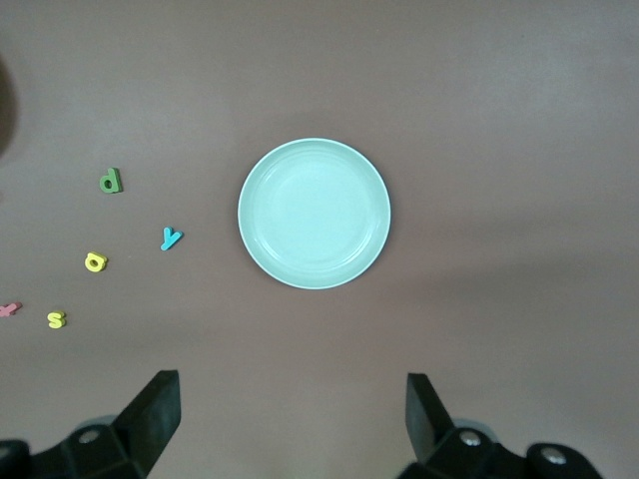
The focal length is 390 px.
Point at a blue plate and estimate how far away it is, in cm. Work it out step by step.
Position in the image: (314, 210)
Edges: (260, 160), (368, 267)
Size in pixels = √((368 - 260)² + (267 - 160)²) = 152 px
True size ≈ 19.8 cm
Depth = focal length × true size / size in pixels = 390 × 19.8 / 152 = 50.8 cm
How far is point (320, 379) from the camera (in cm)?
58.2
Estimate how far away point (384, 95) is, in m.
0.494
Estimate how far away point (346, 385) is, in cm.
58.4
